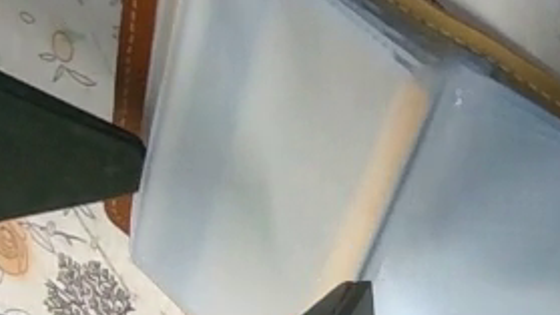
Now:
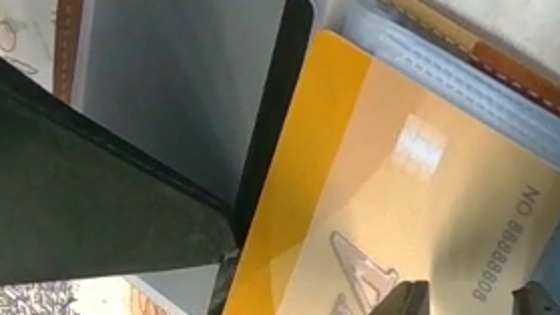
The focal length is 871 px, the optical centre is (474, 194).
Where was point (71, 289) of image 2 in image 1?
[128, 299]
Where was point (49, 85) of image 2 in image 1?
[108, 98]
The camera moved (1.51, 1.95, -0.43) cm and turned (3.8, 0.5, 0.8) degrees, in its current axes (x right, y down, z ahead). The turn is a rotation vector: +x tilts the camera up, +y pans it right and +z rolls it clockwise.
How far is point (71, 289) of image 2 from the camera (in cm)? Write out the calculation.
Same point in image 1: (128, 299)
Lens distortion: small
Corrected for the turn = (128, 299) rotated by (-3.8, -0.5, -0.8) degrees = (117, 364)
Disparity in y = 364 - 289 = 75 px
Pixels from centre = 364 - 194 = 170 px
Depth = (focal length × move down - pixels from centre × move ahead) / disparity = (871 × 1.95 - 170 × (-0.43)) / 75 = (1698.45 - (-73.1)) / 75 = 1771.55 / 75 = 23.6 cm
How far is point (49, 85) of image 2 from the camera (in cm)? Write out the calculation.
Same point in image 1: (108, 98)
Lens distortion: small
Corrected for the turn = (108, 98) rotated by (-3.8, -0.5, -0.8) degrees = (100, 161)
Disparity in y = 161 - 85 = 76 px
Pixels from centre = 161 - 194 = -33 px
Depth = (focal length × move down - pixels from centre × move ahead) / disparity = (871 × 1.95 - (-33) × (-0.43)) / 76 = (1698.45 - 14.19) / 76 = 1684.26 / 76 = 22.2 cm
